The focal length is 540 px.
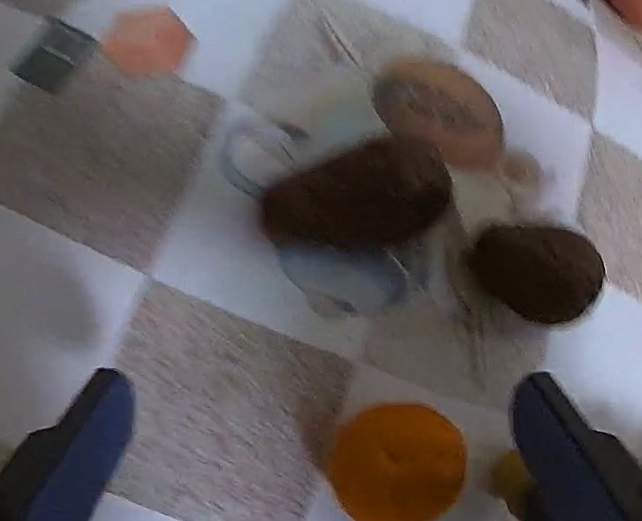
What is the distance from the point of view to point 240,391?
149mm

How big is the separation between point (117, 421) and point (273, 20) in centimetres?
14.1

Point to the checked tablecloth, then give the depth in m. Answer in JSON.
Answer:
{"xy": [26, 169], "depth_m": 0.144}

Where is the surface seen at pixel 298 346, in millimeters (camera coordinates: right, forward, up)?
(-7, 157, -25)

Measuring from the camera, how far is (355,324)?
0.535 feet

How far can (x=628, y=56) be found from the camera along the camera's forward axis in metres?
0.227

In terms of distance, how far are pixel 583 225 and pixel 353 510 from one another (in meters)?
0.137

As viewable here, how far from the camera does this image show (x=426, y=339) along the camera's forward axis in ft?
0.552

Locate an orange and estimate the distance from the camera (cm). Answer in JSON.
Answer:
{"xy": [396, 464], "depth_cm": 12.8}

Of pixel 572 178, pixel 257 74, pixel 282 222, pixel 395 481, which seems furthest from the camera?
pixel 572 178

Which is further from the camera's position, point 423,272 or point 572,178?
point 572,178

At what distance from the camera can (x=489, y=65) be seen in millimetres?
196

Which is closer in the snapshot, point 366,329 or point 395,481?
point 395,481

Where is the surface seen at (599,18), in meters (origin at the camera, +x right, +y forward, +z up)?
(0.142, 0.229, 0.120)

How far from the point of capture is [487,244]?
0.164m

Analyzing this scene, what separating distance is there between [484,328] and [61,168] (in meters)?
0.143

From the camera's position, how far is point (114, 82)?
0.156 meters

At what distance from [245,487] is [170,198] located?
86mm

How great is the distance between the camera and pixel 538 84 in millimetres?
201
